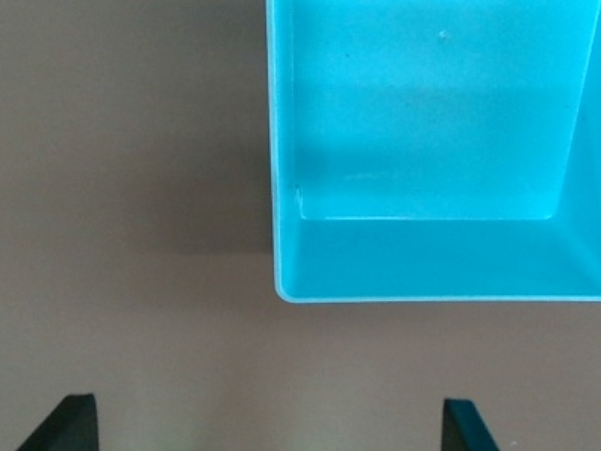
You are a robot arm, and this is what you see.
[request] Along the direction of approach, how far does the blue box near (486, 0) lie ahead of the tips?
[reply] I'd say 10.4 inches.
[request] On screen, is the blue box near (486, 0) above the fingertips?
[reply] Yes.
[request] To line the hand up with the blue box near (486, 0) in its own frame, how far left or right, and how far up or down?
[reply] Go 5.3 inches to the right and 6.7 inches up.
